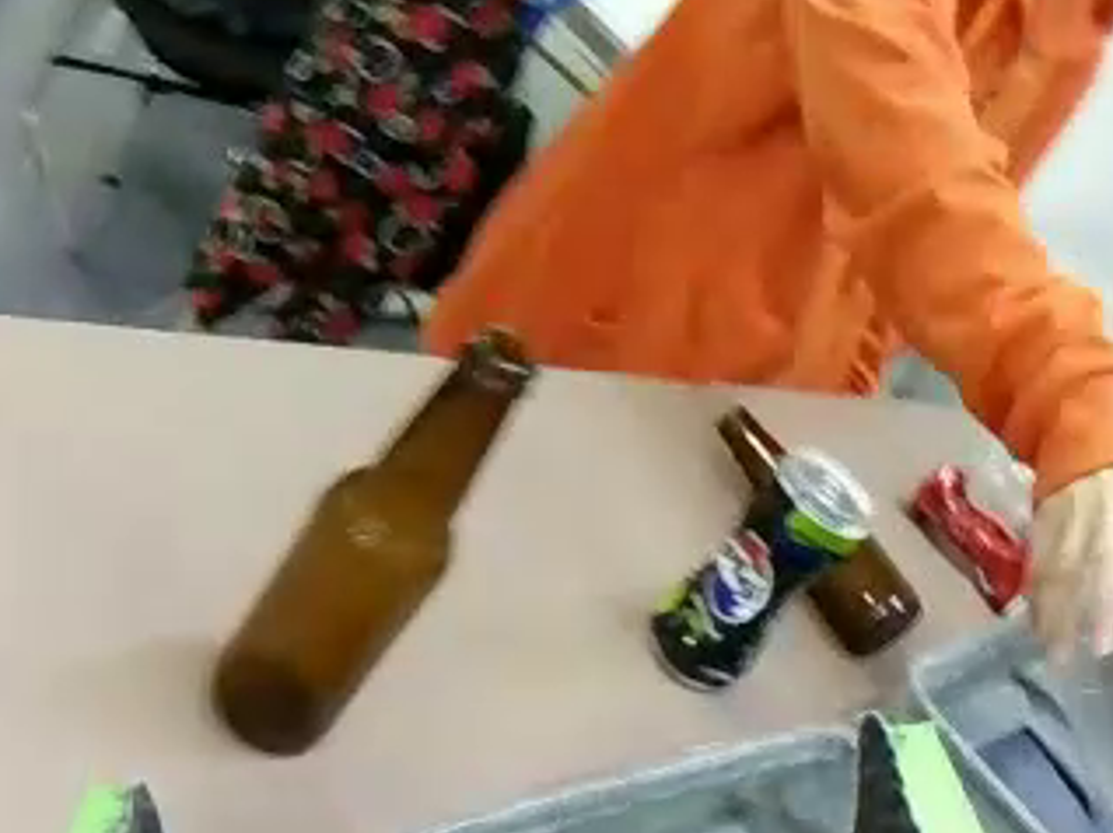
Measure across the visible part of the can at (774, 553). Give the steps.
Physical size ≈ 13.7 cm
Endpoints: (669, 669), (849, 472)
Apparent size = √((849 - 669)² + (669 - 472)²) = 267 px
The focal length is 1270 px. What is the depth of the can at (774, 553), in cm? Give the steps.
Distance = focal length · physical size / apparent size = 1270 · 13.7 / 267 = 65.2 cm
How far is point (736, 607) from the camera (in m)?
0.629
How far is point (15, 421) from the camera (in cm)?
54.5
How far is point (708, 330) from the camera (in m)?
1.054
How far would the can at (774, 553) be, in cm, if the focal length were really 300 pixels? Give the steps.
Distance = focal length · physical size / apparent size = 300 · 13.7 / 267 = 15.4 cm
